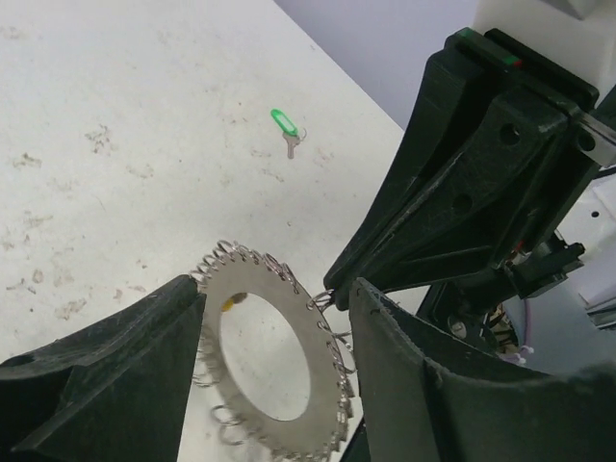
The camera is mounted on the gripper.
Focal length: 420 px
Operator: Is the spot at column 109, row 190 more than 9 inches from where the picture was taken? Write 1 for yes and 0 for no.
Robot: 1
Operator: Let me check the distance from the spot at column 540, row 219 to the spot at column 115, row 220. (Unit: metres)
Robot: 0.304 metres
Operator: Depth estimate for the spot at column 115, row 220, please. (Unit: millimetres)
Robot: 340 millimetres
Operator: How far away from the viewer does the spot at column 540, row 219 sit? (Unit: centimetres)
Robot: 18.9 centimetres
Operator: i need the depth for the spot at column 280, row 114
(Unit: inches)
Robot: 22.4 inches
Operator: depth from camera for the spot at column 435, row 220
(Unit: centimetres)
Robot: 17.6 centimetres
